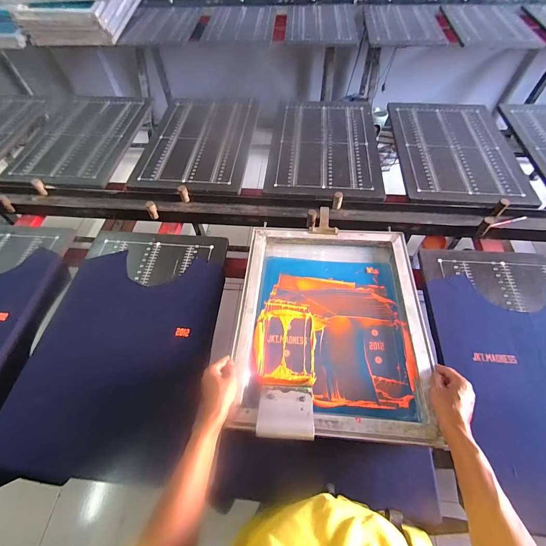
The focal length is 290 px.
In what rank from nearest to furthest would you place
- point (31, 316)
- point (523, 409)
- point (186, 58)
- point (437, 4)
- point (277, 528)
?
point (277, 528), point (523, 409), point (31, 316), point (437, 4), point (186, 58)

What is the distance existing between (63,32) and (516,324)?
2.298 m

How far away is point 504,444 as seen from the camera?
57.2cm

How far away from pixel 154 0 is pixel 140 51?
1.148ft

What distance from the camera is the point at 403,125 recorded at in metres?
1.118

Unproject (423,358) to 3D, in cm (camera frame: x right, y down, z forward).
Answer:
(30.9, 17.7, 60.0)

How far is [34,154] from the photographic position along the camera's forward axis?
3.594 ft

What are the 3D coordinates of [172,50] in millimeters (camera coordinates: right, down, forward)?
(-719, -1584, 2076)

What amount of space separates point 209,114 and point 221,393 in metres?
1.118

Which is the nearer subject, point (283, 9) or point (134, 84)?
point (283, 9)

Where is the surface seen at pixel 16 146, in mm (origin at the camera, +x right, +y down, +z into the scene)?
(-990, -488, 1126)

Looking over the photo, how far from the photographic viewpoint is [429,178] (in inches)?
37.49

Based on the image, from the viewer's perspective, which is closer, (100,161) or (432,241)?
(100,161)

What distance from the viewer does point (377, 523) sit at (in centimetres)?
36.9

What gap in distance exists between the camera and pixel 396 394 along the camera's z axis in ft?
1.901

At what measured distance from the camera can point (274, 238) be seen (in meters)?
0.821

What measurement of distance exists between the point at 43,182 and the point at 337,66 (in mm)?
1970

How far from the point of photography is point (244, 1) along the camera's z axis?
5.953ft

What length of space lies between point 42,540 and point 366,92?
2724 mm

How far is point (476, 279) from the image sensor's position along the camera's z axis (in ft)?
2.425

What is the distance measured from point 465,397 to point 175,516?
0.496 m

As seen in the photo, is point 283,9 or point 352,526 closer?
point 352,526

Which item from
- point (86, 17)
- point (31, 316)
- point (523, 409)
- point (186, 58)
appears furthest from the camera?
point (186, 58)
